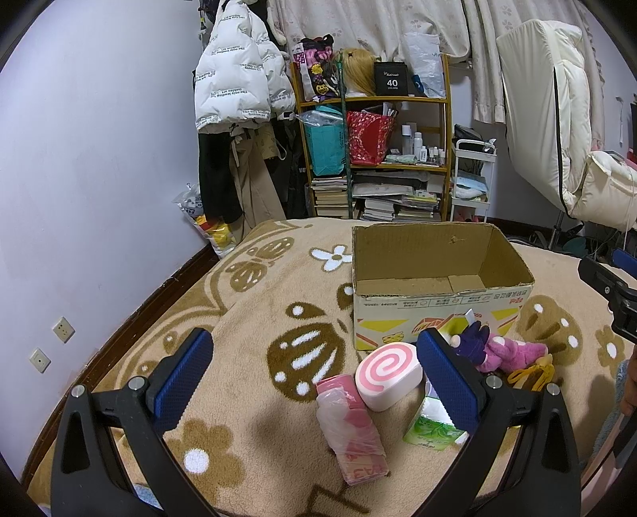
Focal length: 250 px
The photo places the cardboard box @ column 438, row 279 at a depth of 390 mm.
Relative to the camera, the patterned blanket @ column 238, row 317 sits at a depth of 373 mm.
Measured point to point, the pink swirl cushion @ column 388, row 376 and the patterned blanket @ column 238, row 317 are 249 mm apart.
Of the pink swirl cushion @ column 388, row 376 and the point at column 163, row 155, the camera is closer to the pink swirl cushion @ column 388, row 376.
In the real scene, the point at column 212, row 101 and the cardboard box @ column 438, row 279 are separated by 880 mm, point to point.
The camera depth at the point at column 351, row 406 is 230 mm.
